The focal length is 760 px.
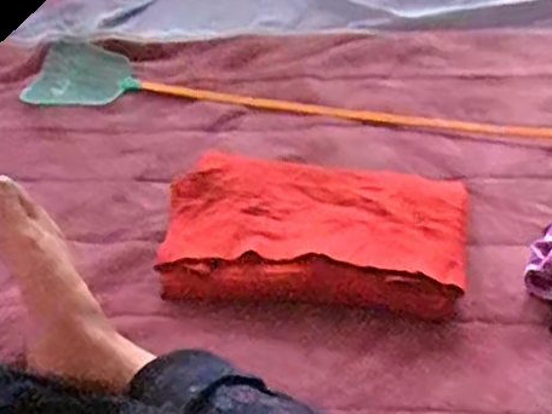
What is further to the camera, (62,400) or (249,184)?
(249,184)

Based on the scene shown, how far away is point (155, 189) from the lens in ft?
2.99

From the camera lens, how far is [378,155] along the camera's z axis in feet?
3.09

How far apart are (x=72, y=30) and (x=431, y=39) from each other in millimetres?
519

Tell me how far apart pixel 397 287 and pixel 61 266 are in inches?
12.56

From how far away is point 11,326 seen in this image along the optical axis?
73.6cm

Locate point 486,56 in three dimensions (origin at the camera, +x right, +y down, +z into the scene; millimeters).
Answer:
(284, -204, 1023)

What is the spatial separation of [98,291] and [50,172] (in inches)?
8.75

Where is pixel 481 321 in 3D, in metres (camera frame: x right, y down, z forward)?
(0.202, 0.112, 0.744)

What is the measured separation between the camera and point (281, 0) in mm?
1152

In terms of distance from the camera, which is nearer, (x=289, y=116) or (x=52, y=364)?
(x=52, y=364)

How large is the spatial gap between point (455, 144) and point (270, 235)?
27.4 centimetres

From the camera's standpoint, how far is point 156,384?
0.65m

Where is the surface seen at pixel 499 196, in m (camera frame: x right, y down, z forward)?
(0.254, -0.012, 0.862)

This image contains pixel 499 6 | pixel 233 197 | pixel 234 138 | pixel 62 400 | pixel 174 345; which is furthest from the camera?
pixel 499 6

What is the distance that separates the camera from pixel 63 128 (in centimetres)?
101.6

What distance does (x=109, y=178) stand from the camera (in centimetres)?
93.8

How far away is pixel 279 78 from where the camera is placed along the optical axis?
1.08 meters

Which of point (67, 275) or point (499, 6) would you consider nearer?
point (67, 275)

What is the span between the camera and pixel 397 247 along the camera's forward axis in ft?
2.59

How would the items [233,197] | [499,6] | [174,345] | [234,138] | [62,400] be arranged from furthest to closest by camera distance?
[499,6]
[234,138]
[233,197]
[174,345]
[62,400]

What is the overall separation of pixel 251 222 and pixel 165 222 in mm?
110

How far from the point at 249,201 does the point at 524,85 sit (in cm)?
41.0
